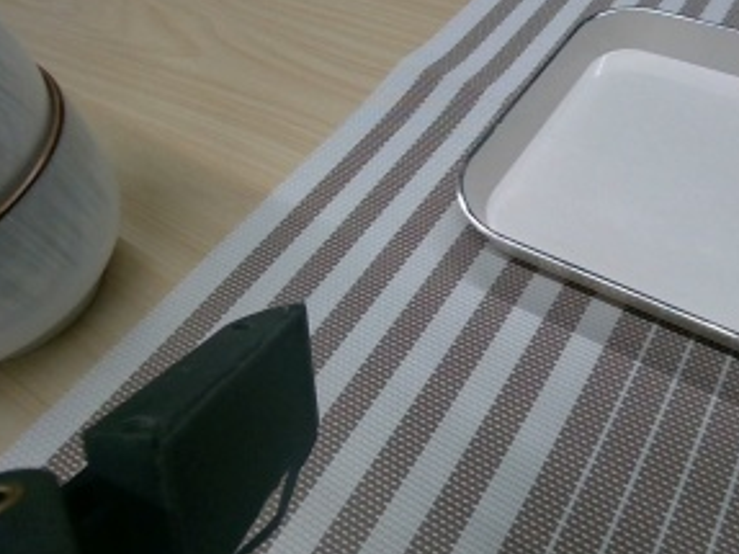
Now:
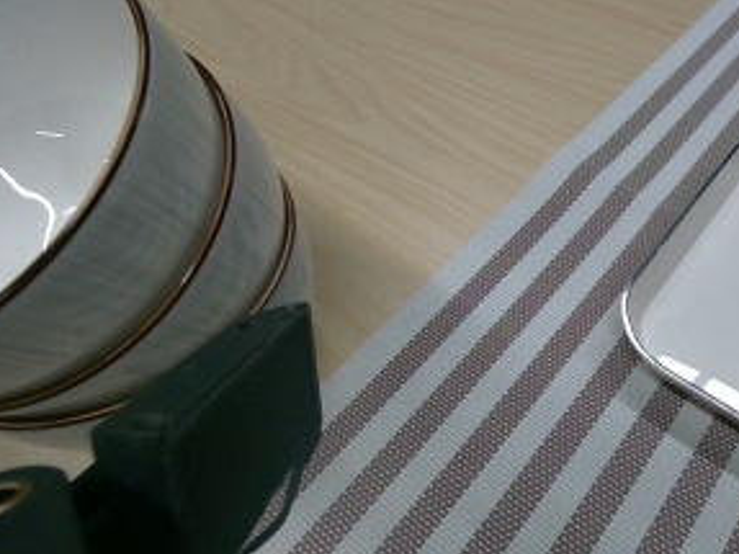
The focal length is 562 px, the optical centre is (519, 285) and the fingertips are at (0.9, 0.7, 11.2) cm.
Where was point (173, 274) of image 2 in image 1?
out of view
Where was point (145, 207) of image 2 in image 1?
out of view
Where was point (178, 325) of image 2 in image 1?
out of view
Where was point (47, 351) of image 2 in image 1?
out of view
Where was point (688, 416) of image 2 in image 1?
[538, 287]
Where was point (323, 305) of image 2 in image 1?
[155, 235]
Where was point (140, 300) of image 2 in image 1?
out of view
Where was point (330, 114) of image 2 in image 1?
[165, 51]
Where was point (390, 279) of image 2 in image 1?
[227, 201]
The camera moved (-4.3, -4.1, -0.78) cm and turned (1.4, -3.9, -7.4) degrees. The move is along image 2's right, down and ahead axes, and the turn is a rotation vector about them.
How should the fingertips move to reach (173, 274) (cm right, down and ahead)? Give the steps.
Same point in image 1: out of view, so can't triangulate
Estimated depth ≈ 13.6 cm
Right of the camera = (x - centre x) × depth / focal length = (173 - 519) × 13.6 / 562 = -8.4 cm
Down from the camera = (y - centre y) × depth / focal length = (274 - 285) × 13.6 / 562 = -0.3 cm
From the fingertips = (right, down, depth) - fingertips = (-8.4, -0.3, 13.6) - (0.9, 0.7, 11.2) = (-9.3, -1.0, 2.4) cm
Between the fingers? no
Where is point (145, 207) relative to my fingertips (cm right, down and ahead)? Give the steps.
Same point in image 1: out of view, so can't triangulate
Estimated depth ≈ 12.3 cm
Right of the camera = (x - centre x) × depth / focal length = (145 - 519) × 12.3 / 562 = -8.2 cm
Down from the camera = (y - centre y) × depth / focal length = (207 - 285) × 12.3 / 562 = -1.7 cm
From the fingertips = (right, down, depth) - fingertips = (-8.2, -1.7, 12.3) - (0.9, 0.7, 11.2) = (-9.1, -2.4, 1.1) cm
Between the fingers? no
